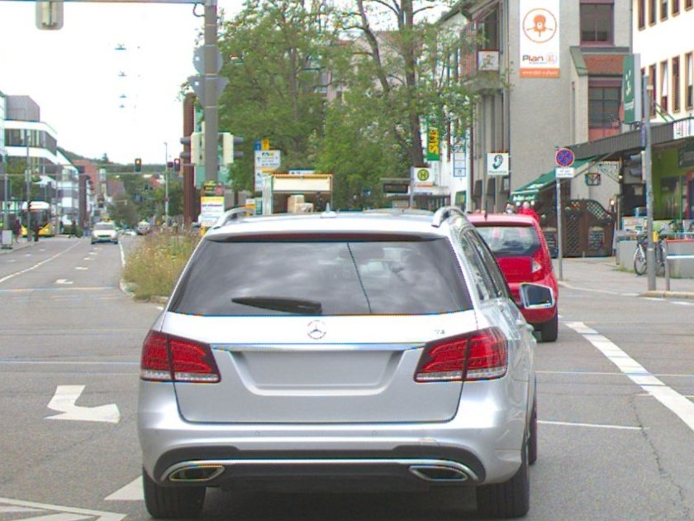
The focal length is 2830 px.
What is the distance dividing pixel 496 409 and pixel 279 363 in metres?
0.96

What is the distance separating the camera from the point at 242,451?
1220cm

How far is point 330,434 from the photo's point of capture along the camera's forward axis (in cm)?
1222

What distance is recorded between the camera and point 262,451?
1219 cm

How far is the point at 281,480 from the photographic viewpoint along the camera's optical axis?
40.2ft

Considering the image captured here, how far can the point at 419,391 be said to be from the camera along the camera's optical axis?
40.1 ft

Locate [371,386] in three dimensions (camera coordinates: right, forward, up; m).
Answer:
(0.10, 12.34, -0.54)

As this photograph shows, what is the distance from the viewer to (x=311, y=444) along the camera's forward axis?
12157mm

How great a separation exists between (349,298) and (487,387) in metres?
0.71

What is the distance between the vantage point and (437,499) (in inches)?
487

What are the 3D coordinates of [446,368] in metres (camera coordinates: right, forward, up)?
(0.42, 11.91, -0.45)

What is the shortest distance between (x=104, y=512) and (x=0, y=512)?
1.74 ft

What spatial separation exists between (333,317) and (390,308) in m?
0.26

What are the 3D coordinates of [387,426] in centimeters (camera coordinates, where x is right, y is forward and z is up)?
(18, 1221, -71)

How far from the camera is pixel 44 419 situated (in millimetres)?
20626

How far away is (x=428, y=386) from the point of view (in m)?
12.2
